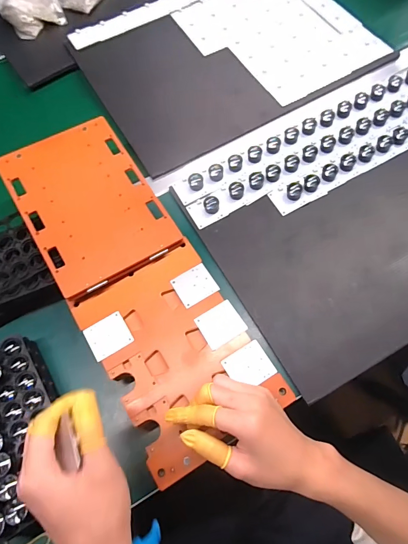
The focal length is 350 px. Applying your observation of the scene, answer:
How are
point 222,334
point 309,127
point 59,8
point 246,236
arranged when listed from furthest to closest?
point 59,8 > point 309,127 > point 246,236 > point 222,334

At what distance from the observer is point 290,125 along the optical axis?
1.830 ft

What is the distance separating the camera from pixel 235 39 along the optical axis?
2.173ft

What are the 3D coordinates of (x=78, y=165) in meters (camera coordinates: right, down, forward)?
(-0.169, -0.142, 0.492)

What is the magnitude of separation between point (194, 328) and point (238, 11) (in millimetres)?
626

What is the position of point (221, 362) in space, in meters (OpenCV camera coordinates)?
(0.020, 0.104, 0.385)

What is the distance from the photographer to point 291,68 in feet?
2.045

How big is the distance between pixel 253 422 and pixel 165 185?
37.5 cm

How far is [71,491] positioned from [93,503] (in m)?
0.018

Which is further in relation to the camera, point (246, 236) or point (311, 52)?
point (311, 52)

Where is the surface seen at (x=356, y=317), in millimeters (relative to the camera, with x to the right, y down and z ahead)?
(189, 58, 420)

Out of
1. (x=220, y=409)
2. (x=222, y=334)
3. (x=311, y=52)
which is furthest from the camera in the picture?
(x=311, y=52)

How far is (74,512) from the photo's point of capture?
24.1cm

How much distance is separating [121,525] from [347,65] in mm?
714

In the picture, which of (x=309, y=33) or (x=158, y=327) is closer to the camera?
(x=158, y=327)

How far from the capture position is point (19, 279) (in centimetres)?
43.5

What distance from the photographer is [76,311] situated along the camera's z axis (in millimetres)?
429

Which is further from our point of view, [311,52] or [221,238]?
[311,52]

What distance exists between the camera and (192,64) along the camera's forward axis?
0.654m

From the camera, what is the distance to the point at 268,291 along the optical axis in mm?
448

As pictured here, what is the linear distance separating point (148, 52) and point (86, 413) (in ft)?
2.117

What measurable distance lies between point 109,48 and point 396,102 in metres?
0.504

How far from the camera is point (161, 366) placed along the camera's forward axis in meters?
0.393
